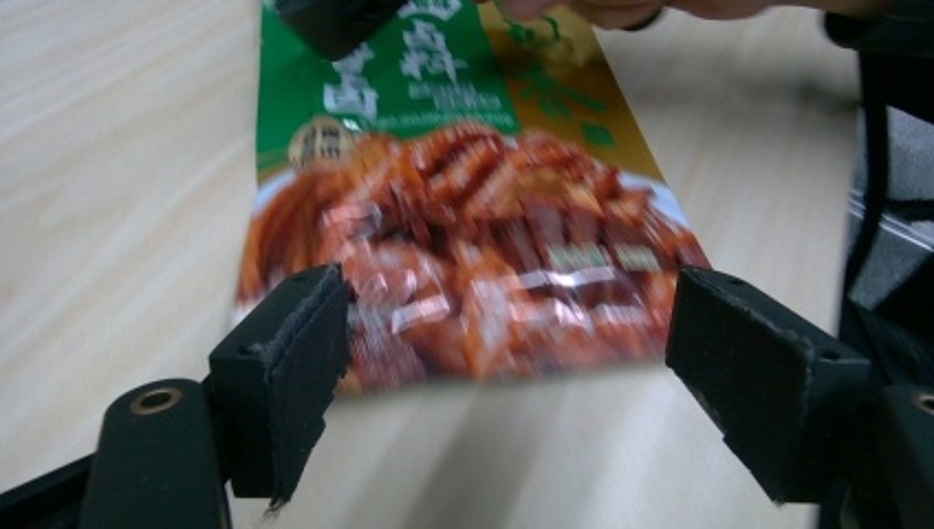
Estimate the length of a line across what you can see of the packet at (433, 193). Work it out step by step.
Actual size ≈ 15.6 cm
Opposite edges: (256, 204), (661, 180)
Size in pixels = sqrt((661 - 256)^2 + (204 - 180)^2) = 406 px
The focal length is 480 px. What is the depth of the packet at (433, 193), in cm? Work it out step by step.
Distance from the camera = focal length * actual size / size in pixels = 480 * 15.6 / 406 = 18.4 cm
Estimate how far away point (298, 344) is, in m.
0.07
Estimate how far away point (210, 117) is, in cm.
18.9
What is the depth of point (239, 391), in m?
0.07
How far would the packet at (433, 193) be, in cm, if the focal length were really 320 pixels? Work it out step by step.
Distance from the camera = focal length * actual size / size in pixels = 320 * 15.6 / 406 = 12.3 cm
